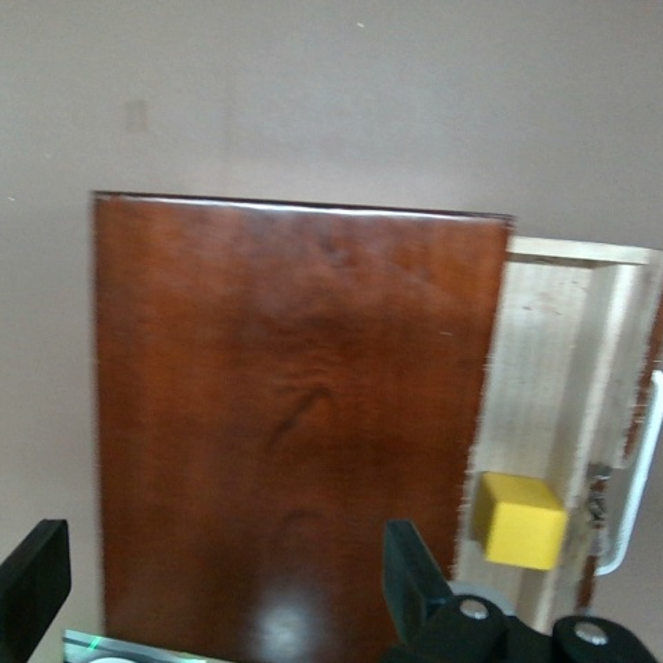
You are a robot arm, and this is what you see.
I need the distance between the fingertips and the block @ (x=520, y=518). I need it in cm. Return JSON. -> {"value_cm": 29.7}
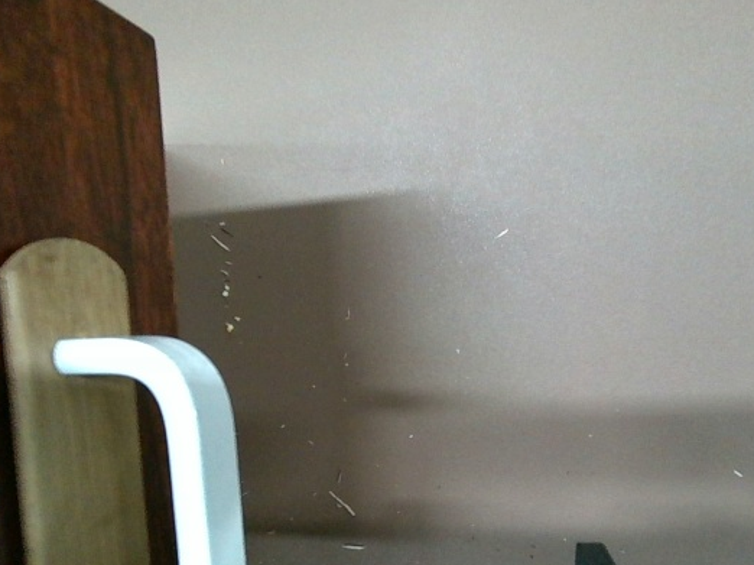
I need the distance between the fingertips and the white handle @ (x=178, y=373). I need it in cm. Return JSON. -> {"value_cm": 9.0}
